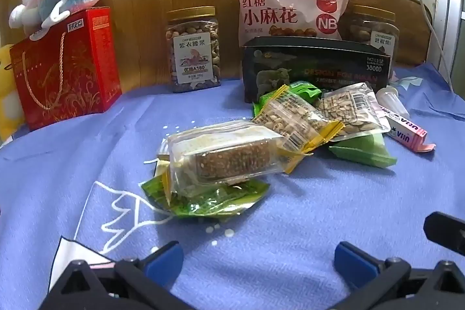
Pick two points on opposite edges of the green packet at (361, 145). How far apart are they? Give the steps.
True size: about 2.7 cm
Edge pixels: (360, 136), (365, 164)
Size in pixels = sqrt((365 - 360)^2 + (164 - 136)^2) = 28 px
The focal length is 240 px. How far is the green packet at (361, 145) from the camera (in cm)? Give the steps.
Depth = focal length * true size / size in pixels = 240 * 2.7 / 28 = 23.1 cm
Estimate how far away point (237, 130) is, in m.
0.193
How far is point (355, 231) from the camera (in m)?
0.163
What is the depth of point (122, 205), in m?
0.175
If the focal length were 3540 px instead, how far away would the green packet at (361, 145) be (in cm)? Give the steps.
Depth = focal length * true size / size in pixels = 3540 * 2.7 / 28 = 341.4 cm
